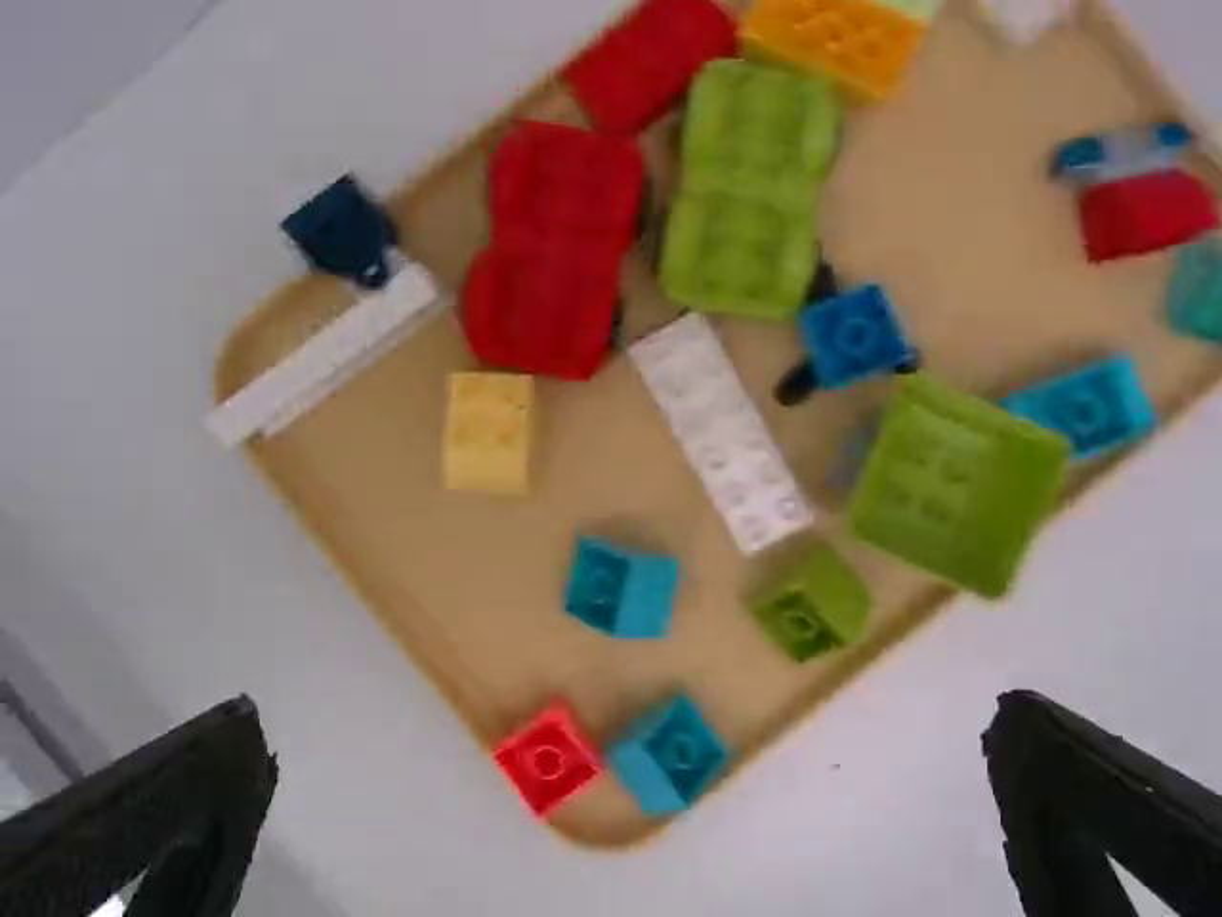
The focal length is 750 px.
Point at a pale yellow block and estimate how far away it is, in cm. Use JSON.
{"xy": [491, 432], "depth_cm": 28.8}
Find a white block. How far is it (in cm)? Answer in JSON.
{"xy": [325, 354], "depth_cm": 26.6}
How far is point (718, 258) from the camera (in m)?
0.279
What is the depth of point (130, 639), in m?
0.314
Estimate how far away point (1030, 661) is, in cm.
31.1
